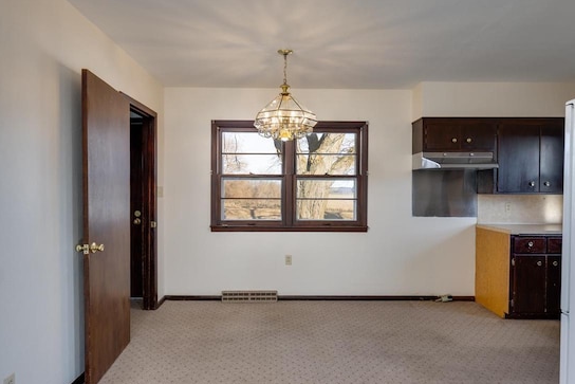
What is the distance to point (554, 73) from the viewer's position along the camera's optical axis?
3.44 metres

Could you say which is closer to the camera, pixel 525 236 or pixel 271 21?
pixel 271 21

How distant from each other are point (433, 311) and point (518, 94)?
2638mm

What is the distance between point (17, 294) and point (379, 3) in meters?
2.69

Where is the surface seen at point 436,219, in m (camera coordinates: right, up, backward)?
(1.79, -0.33, -4.01)

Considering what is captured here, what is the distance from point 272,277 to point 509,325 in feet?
8.25

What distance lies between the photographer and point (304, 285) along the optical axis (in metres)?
4.01

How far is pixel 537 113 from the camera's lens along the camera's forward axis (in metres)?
3.79

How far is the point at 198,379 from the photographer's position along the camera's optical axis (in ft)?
7.65

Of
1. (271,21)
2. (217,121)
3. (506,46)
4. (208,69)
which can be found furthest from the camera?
(217,121)

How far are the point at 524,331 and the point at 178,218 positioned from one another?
12.5 feet

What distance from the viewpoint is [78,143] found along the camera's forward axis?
2.24 meters

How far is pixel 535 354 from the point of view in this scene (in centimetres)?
274

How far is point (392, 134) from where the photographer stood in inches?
158

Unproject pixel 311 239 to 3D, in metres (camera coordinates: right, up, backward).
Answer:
(0.29, -0.58, -4.00)

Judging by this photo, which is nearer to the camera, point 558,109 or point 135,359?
point 135,359

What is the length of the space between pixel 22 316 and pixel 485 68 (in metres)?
4.20

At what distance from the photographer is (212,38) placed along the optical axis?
8.47 feet

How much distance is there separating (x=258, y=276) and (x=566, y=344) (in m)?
3.01

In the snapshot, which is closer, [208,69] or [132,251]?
[208,69]

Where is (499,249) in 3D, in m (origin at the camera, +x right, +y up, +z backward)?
(2.28, -0.61, -3.57)

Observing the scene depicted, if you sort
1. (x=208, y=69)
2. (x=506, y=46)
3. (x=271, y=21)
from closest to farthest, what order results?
(x=271, y=21), (x=506, y=46), (x=208, y=69)

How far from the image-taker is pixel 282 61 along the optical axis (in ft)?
10.1
